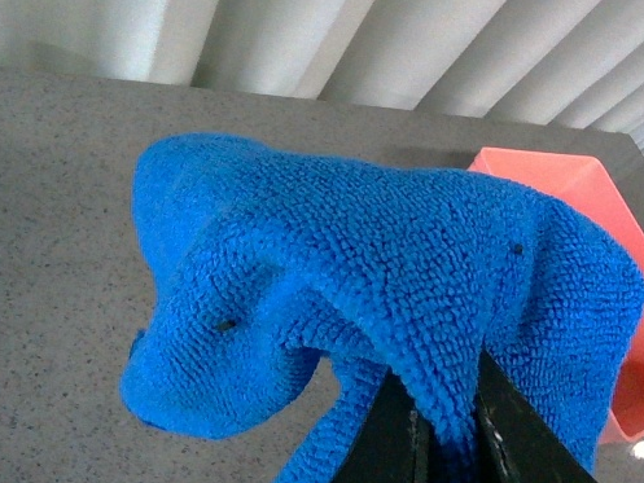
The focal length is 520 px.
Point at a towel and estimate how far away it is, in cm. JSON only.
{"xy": [363, 275], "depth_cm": 8.2}
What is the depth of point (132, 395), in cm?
12.3
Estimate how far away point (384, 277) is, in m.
0.082
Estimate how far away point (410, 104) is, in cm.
71.4
